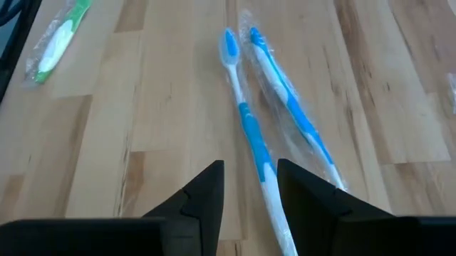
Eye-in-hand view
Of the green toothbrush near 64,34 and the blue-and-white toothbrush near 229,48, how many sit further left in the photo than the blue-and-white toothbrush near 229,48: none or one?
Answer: one
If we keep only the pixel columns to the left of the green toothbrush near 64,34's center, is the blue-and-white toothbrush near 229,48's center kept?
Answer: no
